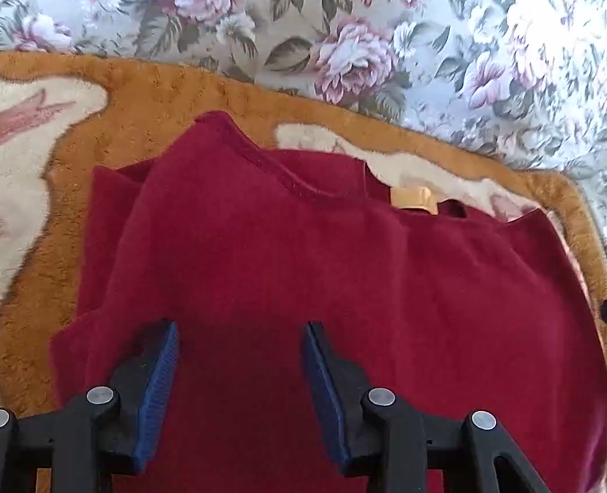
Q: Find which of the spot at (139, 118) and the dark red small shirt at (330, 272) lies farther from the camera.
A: The spot at (139, 118)
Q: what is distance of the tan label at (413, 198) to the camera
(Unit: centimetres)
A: 24.8 cm
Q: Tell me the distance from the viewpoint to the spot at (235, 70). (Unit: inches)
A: 10.9 in
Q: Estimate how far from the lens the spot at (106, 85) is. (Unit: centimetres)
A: 22.3 cm
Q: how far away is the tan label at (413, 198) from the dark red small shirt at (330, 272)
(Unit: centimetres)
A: 12.3 cm
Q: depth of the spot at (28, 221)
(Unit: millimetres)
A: 144 mm
